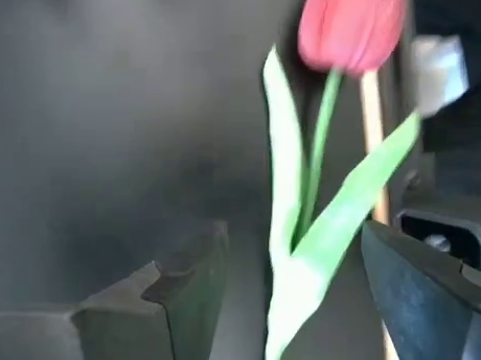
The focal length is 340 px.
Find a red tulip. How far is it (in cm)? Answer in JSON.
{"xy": [348, 26], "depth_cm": 11.8}
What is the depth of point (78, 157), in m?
0.111
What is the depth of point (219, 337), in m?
0.127
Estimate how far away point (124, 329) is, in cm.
4.5
